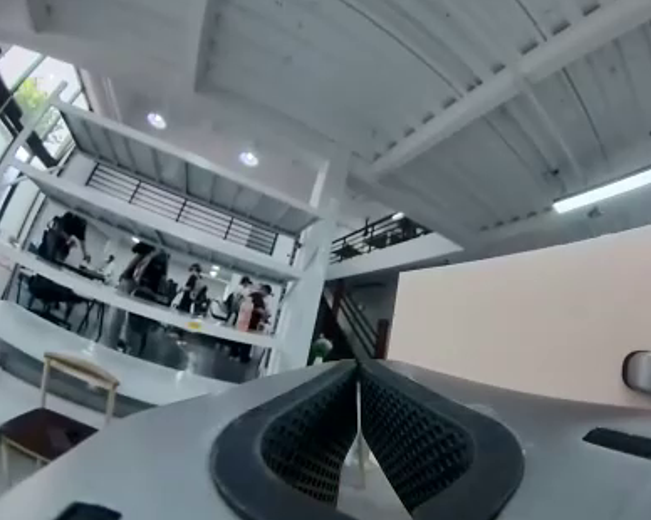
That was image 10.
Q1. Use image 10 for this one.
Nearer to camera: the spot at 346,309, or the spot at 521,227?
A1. The spot at 521,227 is the nearer one.

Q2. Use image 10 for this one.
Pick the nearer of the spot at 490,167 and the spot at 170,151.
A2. the spot at 170,151

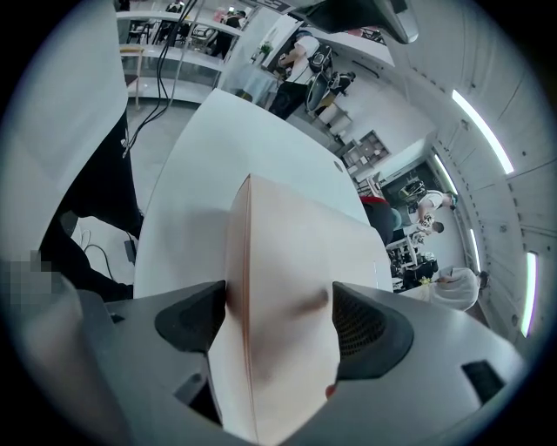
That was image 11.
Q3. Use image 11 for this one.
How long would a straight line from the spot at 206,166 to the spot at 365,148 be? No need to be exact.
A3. About 4.3 metres, straight-line.

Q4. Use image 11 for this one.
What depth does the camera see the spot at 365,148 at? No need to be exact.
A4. Around 3.0 metres.

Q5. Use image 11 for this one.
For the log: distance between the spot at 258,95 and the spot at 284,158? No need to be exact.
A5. They're about 1.7 metres apart.

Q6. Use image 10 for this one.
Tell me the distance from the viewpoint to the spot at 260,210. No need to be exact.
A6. It's roughly 1.7 metres from the lens.

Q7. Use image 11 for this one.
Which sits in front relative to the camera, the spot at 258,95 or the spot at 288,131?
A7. The spot at 288,131 is closest.

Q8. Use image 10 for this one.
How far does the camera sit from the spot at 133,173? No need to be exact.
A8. About 1.6 metres from the camera.

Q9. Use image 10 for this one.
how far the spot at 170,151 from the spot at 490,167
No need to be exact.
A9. approx 2.6 metres

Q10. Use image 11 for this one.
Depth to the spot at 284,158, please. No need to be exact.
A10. The camera is 0.3 metres from the spot at 284,158.

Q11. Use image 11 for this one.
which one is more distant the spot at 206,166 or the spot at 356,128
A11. My answer is the spot at 356,128.

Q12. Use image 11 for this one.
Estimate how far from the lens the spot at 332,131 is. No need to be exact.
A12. The spot at 332,131 sits about 3.4 metres away.

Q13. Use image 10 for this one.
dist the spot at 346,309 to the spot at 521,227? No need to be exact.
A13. I'd say 3.7 metres.

